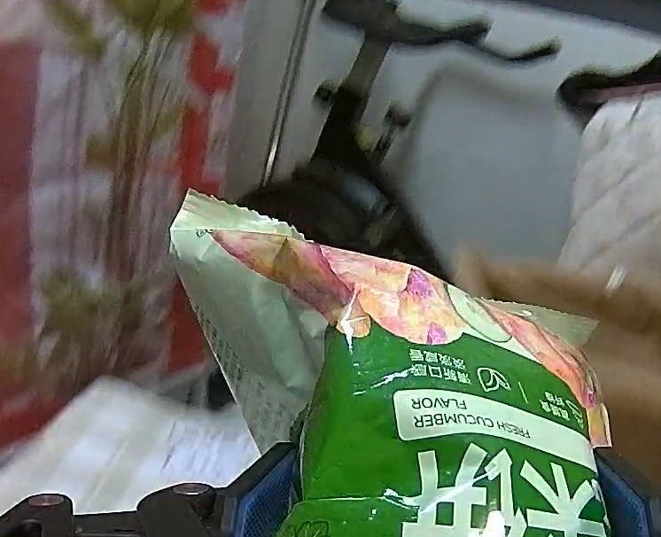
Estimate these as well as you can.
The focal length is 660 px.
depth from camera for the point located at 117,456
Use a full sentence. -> The depth of the point located at 117,456 is 0.527 m.
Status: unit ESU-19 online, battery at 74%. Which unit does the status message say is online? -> Unit ESU-19
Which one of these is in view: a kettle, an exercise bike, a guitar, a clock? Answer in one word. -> Bike
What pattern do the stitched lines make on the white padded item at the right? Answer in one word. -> Diamonds
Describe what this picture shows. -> A gripper holds a shiny green snack bag labelled fresh cucumber flavor, shown upside down, with an exercise bike and a blurry plant in the background.
